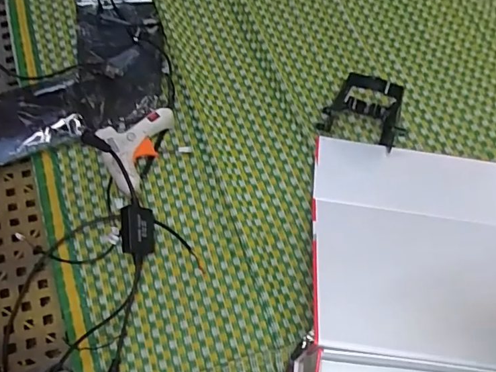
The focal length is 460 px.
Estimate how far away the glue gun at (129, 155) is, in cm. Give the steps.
Opposite edges: (98, 137), (172, 111)
True size ≈ 10.5 cm
Apparent size = √((172 - 98)² + (137 - 111)²) = 78 px
Depth = focal length × true size / apparent size = 460 × 10.5 / 78 = 61.9 cm
